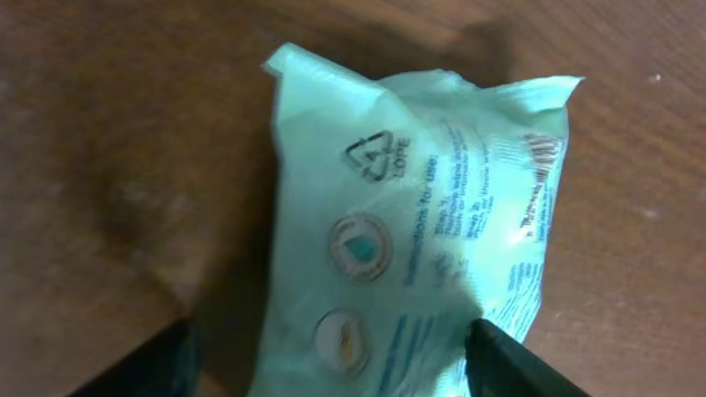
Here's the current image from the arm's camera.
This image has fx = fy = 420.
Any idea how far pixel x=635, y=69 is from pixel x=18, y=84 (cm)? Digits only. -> 18.4
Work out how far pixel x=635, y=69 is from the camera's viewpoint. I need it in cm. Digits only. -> 15.3
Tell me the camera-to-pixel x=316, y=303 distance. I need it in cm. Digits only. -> 8.8
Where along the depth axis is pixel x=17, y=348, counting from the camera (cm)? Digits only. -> 8.3
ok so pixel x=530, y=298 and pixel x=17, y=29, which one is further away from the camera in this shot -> pixel x=530, y=298
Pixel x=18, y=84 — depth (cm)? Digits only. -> 7.6
